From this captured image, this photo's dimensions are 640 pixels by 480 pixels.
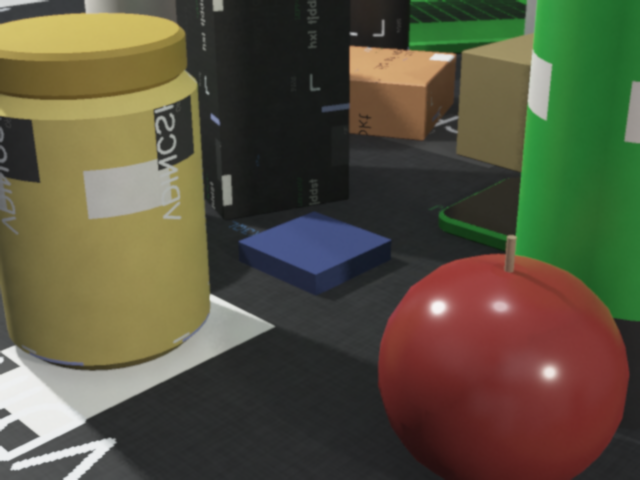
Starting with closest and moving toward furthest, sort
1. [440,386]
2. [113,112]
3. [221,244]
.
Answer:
[440,386] → [113,112] → [221,244]

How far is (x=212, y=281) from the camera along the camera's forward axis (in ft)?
1.312

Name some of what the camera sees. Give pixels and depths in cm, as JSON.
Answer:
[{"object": "jar", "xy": [100, 190], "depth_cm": 30.1}]

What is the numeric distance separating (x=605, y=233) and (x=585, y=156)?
0.024 metres

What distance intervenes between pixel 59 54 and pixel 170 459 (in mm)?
131

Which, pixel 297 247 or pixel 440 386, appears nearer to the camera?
pixel 440 386

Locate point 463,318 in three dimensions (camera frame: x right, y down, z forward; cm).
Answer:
(3.8, 2.1, 24.5)

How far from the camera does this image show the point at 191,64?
46.7cm

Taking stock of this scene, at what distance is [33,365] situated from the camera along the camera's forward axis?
1.109ft

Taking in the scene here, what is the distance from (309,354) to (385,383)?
0.281 ft

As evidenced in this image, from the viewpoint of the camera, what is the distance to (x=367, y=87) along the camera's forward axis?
0.575m

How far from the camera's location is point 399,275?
1.327ft

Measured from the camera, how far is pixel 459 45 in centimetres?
79.2

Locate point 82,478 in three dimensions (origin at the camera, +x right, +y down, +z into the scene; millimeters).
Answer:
(-72, 72, 279)

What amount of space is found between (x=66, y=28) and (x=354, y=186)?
21.7 centimetres

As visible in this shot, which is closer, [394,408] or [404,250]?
[394,408]

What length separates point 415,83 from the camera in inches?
22.27

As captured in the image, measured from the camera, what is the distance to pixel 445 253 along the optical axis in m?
0.425
